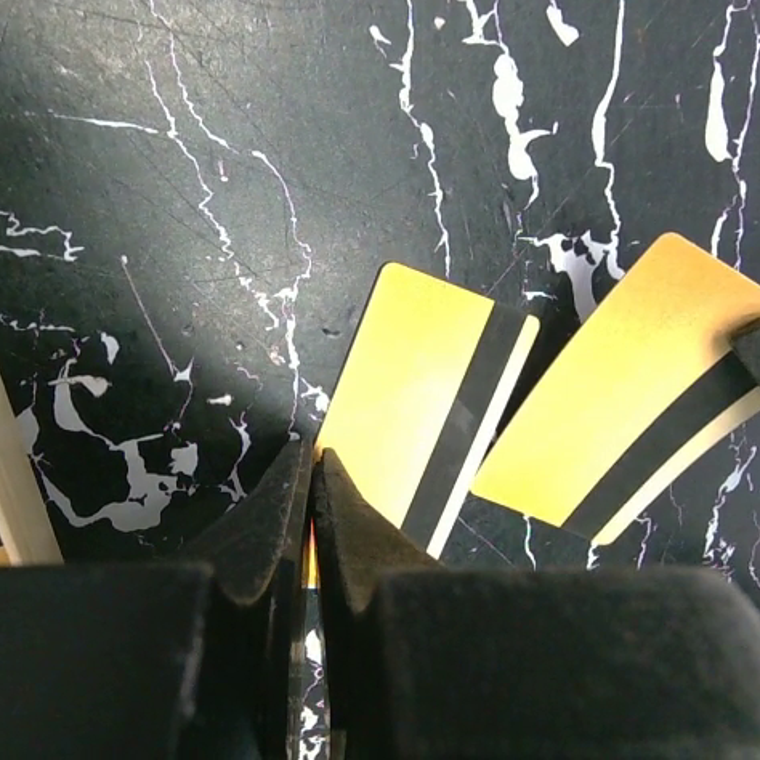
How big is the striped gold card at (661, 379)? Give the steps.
Physical span ≈ 8.6 cm
Edges: (545, 520), (746, 278)
Span in pixels = √((746 − 545)² + (520 − 278)²) = 315 px
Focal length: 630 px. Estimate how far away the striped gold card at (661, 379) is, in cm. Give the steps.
Distance from the camera = focal length × physical span / span in pixels = 630 × 8.6 / 315 = 17.2 cm
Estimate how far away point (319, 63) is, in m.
0.121
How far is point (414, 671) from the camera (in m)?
0.031
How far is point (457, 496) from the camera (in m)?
0.179
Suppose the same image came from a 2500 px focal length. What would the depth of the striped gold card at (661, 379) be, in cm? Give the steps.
Distance from the camera = focal length × physical span / span in pixels = 2500 × 8.6 / 315 = 68.3 cm
